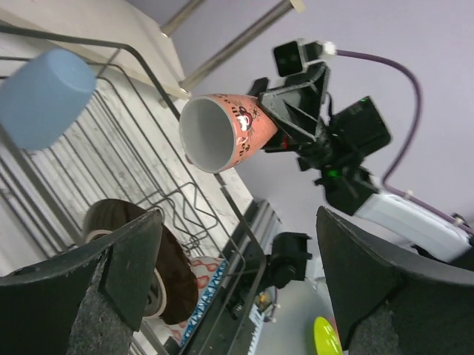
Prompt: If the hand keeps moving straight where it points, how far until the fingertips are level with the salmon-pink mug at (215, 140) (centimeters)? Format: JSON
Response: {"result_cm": 12.2}

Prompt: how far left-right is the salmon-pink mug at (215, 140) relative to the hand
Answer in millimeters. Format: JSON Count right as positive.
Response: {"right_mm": -23}

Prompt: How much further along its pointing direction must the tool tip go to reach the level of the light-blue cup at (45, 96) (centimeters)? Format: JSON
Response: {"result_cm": 16.4}

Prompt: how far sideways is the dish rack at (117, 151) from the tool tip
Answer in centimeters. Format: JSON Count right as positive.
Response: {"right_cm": -20.0}

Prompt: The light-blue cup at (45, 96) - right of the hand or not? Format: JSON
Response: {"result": false}

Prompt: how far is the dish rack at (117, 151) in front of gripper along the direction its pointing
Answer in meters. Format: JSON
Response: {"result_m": 0.255}

